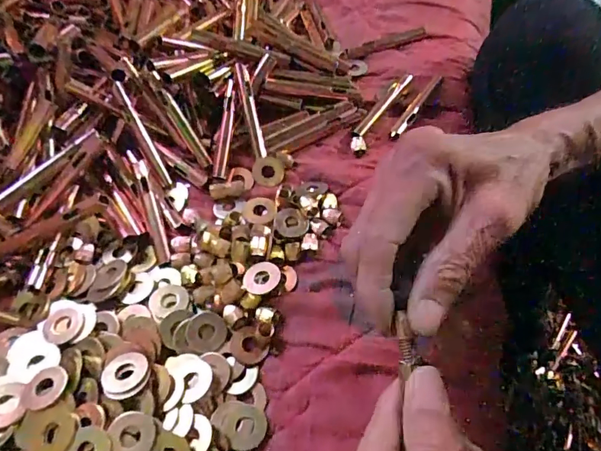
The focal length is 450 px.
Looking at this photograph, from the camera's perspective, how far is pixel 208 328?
0.951 feet

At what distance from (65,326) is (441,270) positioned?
0.231m

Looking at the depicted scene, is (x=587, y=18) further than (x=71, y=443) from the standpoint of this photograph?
Yes

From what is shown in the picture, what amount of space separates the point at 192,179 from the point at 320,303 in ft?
0.476

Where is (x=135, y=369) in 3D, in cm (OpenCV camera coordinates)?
(-9.2, 8.1, 26.4)

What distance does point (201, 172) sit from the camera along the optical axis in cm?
35.7

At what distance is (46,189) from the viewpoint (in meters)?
0.343

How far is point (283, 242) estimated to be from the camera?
1.045ft

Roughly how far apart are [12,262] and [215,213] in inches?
5.60

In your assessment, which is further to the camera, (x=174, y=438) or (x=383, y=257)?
(x=174, y=438)

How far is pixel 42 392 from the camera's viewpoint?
264 millimetres

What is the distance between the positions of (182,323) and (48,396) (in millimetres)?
77

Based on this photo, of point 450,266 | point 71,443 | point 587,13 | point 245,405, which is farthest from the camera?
point 587,13

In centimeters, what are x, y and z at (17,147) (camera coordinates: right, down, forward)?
(-20.7, -5.8, 34.7)

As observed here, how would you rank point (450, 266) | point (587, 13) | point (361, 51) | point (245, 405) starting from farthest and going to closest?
point (587, 13), point (361, 51), point (245, 405), point (450, 266)

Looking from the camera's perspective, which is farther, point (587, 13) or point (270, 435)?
point (587, 13)

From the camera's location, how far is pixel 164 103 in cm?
36.4

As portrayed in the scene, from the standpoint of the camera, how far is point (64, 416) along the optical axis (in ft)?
0.834

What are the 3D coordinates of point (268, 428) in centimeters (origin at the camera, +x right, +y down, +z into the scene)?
(-1.8, 11.8, 26.7)

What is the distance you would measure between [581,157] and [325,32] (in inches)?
10.89

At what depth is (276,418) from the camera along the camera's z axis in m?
0.270

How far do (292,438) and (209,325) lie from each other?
0.275 ft

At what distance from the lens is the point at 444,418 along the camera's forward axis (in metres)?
0.187
